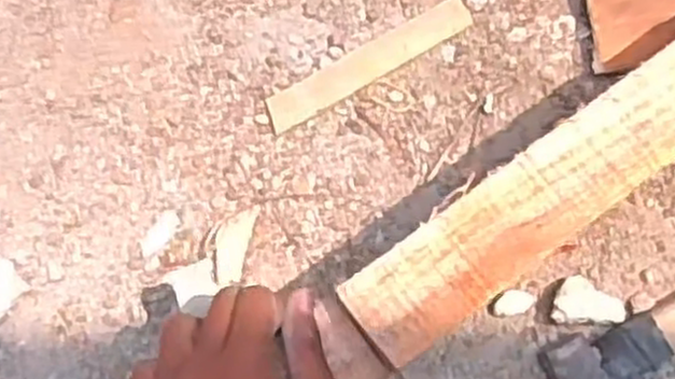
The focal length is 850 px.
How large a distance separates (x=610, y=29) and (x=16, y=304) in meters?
0.45

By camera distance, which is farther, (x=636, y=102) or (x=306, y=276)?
(x=306, y=276)

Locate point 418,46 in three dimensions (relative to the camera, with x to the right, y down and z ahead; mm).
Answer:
(59, -104, 622)

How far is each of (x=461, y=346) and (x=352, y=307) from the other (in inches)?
5.30

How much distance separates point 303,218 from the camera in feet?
1.94

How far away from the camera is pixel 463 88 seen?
2.024 feet

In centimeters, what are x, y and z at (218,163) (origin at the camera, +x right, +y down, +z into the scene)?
(-8.4, -1.8, 60.5)

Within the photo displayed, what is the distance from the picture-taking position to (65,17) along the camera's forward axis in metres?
0.64

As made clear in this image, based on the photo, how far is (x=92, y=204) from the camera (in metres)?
0.60

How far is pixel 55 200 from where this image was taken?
59.9 centimetres

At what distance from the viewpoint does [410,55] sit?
0.62 metres

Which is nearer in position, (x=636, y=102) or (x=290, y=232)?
(x=636, y=102)

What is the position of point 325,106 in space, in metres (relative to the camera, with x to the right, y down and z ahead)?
(-0.008, -0.060, 0.615)

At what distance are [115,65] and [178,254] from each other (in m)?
0.15

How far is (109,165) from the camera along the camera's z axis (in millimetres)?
607

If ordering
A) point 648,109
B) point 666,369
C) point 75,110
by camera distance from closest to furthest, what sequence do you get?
1. point 648,109
2. point 666,369
3. point 75,110

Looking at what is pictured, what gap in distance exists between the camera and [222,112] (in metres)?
0.62

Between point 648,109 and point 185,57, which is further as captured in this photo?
point 185,57

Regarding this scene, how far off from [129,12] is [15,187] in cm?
15.2

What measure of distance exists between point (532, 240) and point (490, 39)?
0.21 m

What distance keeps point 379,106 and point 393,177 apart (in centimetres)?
5.4

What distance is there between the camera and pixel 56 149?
61.0 cm

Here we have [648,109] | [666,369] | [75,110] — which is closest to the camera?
[648,109]
